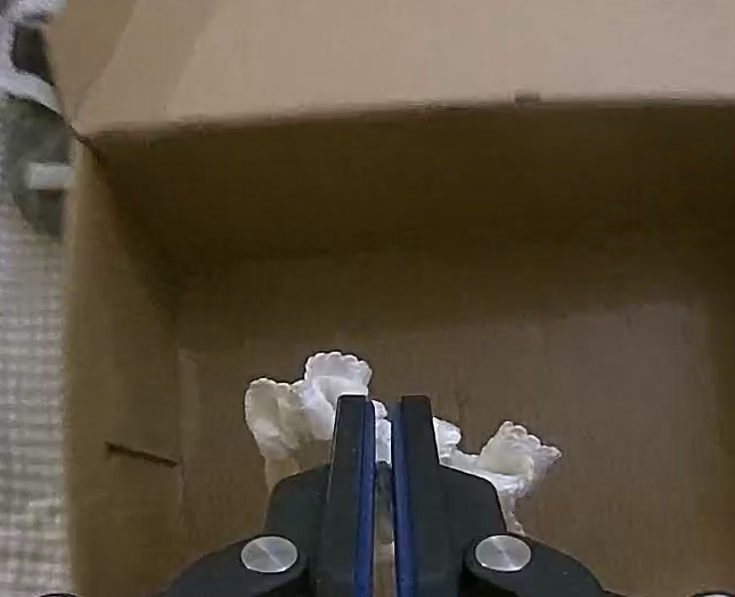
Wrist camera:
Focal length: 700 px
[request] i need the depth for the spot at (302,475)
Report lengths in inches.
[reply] It's 4.0 inches away.
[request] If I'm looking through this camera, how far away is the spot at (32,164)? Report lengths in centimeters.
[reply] About 30.1 centimeters.
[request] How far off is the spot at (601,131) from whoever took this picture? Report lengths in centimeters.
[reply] Roughly 19.5 centimeters.
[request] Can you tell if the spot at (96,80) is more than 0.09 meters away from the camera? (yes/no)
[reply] yes
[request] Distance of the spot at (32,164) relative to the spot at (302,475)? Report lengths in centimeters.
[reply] Roughly 26.4 centimeters in a straight line.
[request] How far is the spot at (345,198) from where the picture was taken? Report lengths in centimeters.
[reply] Roughly 22.4 centimeters from the viewpoint.
